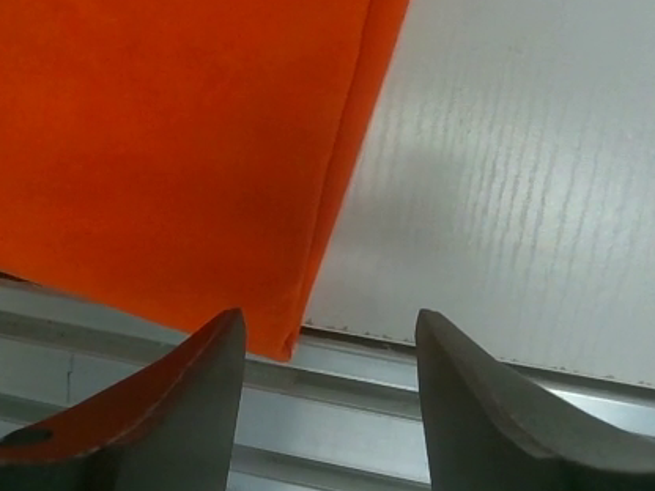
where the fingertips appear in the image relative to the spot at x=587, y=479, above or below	Above.
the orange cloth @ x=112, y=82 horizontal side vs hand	Left.
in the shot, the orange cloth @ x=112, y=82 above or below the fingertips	Above.
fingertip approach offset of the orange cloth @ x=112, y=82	8.4 cm.
